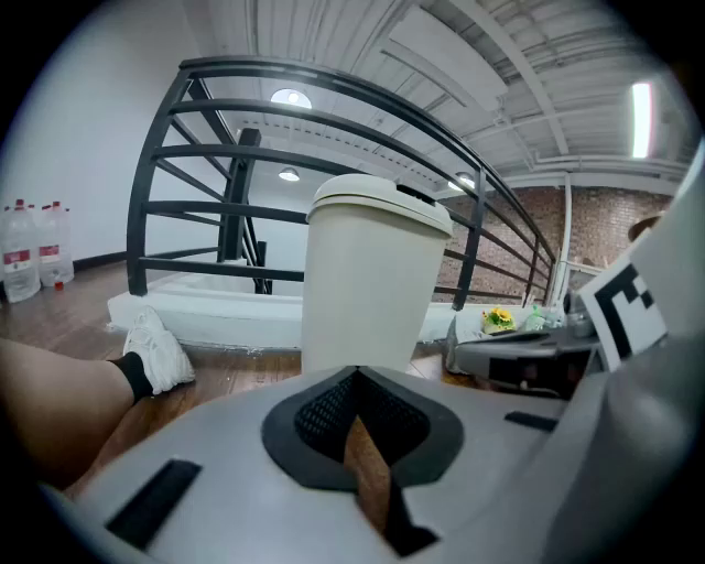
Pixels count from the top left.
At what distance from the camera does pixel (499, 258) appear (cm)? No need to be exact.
It's roughly 285cm from the lens.
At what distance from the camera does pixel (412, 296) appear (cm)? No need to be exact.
It's roughly 23cm from the lens.
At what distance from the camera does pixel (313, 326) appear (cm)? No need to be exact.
It's roughly 22cm from the lens.
